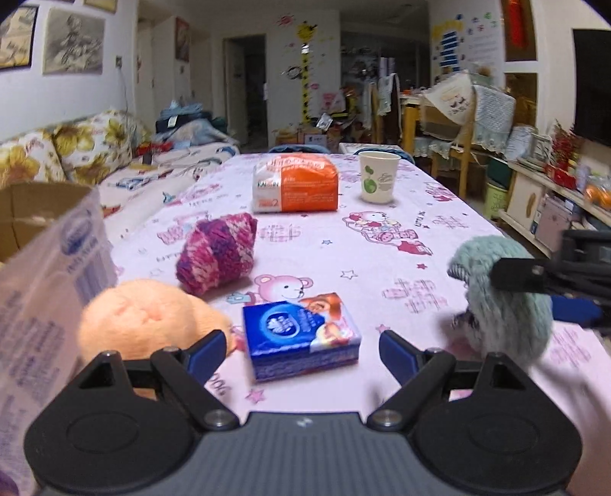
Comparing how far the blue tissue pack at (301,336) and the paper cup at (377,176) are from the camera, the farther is the paper cup.
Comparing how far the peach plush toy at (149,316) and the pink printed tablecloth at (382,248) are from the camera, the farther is the pink printed tablecloth.
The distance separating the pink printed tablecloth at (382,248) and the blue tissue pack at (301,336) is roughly 0.169 meters.
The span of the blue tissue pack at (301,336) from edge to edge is 0.043 meters.
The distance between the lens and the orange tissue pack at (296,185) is 0.352 meters.
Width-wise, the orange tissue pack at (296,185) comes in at 0.110 meters.
